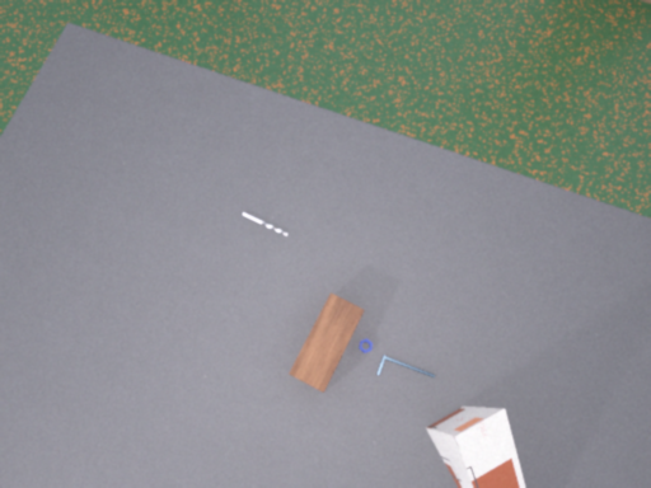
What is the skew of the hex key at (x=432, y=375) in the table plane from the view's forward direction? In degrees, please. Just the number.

69

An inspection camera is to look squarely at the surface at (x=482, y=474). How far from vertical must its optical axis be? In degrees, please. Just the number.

44

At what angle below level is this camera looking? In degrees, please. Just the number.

74

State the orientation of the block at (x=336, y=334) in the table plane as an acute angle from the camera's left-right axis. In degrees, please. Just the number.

63

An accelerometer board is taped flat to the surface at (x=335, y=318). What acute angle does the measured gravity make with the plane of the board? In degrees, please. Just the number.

90

